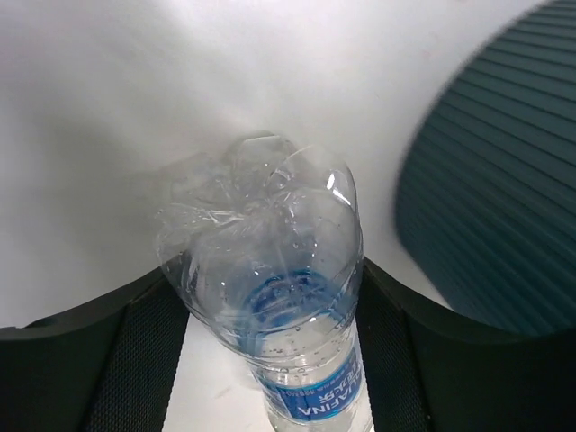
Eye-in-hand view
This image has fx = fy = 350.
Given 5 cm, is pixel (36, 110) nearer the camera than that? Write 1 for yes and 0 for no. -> 0
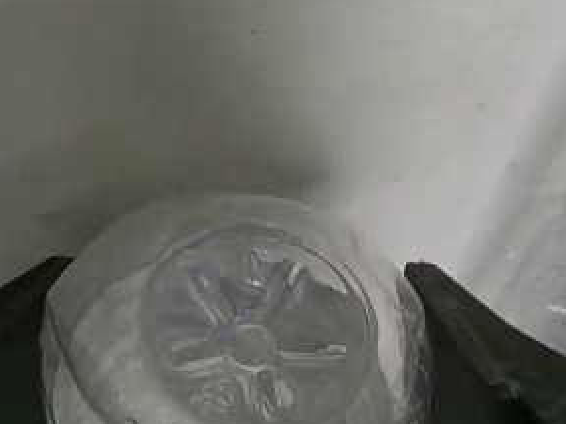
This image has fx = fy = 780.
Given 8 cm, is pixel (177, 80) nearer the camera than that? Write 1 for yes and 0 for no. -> 0
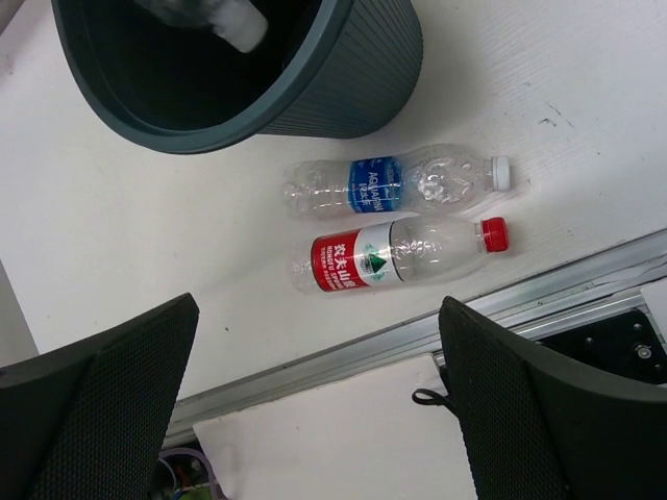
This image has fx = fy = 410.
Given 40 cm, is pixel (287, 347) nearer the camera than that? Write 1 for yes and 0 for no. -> 0
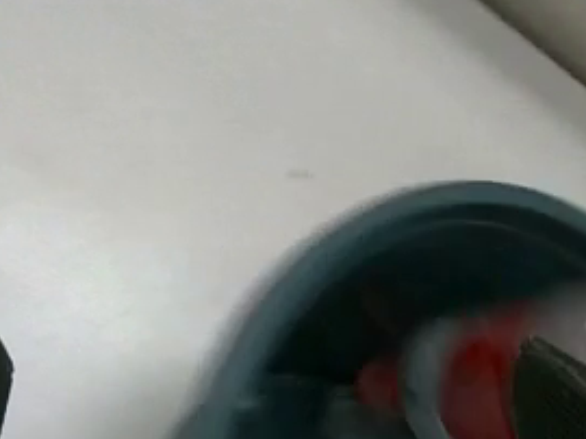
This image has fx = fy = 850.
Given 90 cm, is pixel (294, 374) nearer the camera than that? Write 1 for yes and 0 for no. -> 1
